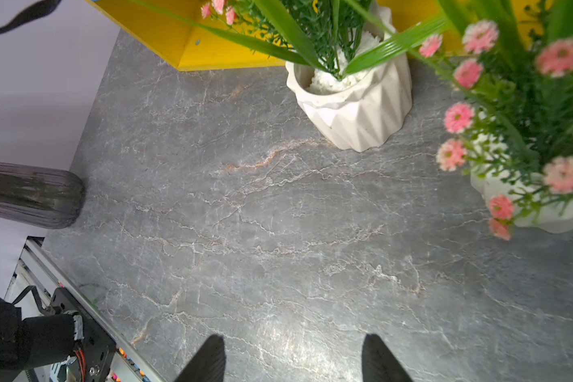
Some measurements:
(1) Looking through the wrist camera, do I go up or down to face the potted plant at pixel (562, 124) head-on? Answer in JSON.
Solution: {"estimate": "up"}
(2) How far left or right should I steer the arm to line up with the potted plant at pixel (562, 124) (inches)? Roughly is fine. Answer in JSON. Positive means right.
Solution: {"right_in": 4}
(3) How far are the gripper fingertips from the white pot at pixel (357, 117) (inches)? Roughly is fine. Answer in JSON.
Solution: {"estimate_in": 6}
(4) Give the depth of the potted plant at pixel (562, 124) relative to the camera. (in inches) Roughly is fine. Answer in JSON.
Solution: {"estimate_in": 4}
